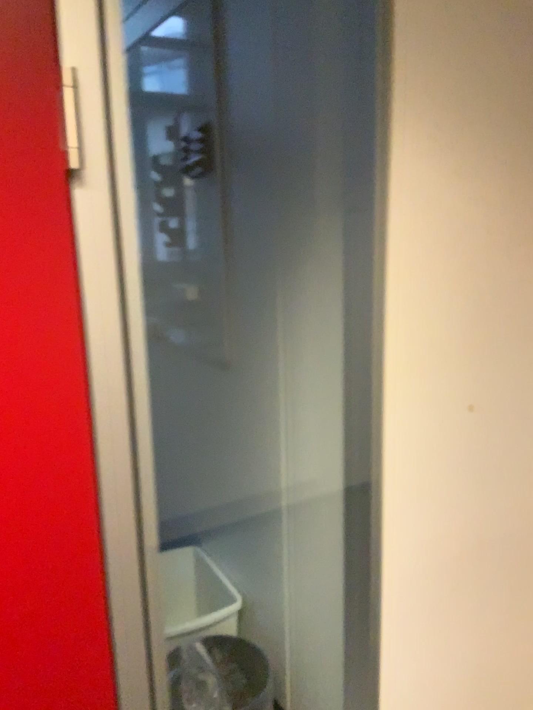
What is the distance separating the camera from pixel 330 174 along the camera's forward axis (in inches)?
48.0

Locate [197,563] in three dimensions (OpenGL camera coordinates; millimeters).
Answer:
(-242, -767, -2129)

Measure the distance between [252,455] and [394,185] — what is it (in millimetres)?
908

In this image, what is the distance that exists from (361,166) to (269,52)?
500mm

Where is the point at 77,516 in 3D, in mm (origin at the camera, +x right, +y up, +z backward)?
(-265, -239, -848)

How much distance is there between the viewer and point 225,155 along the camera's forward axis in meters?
1.61

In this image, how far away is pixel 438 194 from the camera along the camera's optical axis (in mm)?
1095

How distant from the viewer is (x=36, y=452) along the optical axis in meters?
0.81

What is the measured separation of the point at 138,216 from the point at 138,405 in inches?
56.1

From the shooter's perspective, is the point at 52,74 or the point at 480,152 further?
the point at 480,152

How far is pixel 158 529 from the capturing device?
7.75ft

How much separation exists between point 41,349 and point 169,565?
5.30 ft

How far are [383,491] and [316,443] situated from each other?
271 mm

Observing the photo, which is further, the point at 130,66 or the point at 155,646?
the point at 130,66

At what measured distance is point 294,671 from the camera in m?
1.63

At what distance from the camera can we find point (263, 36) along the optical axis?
138 cm

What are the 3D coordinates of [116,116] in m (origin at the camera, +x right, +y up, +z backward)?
(-0.19, 0.30, -0.79)

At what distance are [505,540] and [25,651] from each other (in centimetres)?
103

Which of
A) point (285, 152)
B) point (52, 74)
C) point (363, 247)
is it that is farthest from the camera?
point (285, 152)

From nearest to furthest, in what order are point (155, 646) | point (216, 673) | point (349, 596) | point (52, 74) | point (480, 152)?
1. point (52, 74)
2. point (155, 646)
3. point (480, 152)
4. point (349, 596)
5. point (216, 673)

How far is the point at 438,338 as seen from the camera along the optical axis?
1.15 metres

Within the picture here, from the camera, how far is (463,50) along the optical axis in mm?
1068

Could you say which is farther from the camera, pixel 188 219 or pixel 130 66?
pixel 130 66
